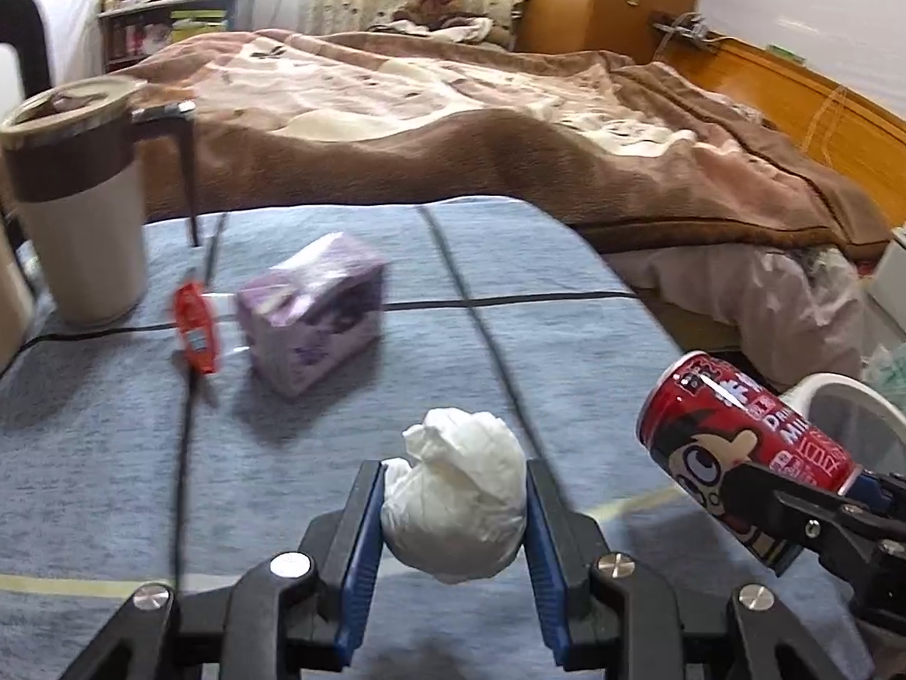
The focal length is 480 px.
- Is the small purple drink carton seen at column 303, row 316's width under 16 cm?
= yes
